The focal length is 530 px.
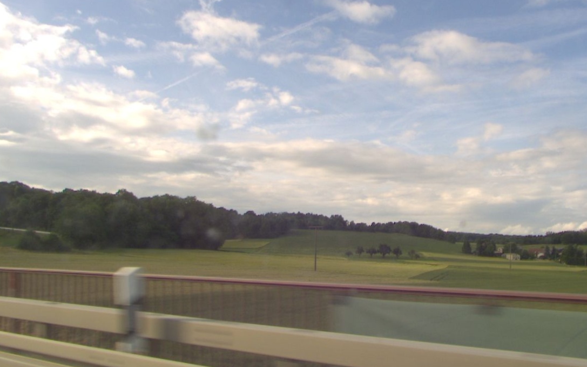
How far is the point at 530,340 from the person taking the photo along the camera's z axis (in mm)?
40991

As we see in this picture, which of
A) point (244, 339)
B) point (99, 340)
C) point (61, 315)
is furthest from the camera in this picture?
point (244, 339)

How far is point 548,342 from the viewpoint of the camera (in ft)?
133

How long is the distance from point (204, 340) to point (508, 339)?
2425 cm

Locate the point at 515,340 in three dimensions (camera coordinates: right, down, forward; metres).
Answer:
(18.31, 12.23, 41.39)

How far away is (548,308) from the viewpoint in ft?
226

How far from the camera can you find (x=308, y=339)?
4159 centimetres

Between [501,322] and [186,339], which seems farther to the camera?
[501,322]

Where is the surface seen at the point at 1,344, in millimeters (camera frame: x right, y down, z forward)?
(-2431, 1289, 4547)

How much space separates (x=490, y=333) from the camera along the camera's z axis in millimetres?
44427

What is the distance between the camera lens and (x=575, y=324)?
51.4 metres

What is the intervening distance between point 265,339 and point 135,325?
3880 cm

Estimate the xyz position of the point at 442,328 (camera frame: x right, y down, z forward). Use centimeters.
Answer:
(1392, 1284, 4757)

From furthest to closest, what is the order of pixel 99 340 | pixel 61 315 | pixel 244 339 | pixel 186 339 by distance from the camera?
1. pixel 244 339
2. pixel 186 339
3. pixel 99 340
4. pixel 61 315

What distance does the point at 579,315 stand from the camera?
59.8m

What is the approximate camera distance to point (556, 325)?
50510 mm

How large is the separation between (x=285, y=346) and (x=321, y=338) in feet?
15.3

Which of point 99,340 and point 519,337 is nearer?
point 99,340

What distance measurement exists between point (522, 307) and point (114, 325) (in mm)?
74575

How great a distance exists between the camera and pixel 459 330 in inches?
1820

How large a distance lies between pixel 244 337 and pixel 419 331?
1568 cm

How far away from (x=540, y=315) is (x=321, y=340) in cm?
3251

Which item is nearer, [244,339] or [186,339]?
[186,339]
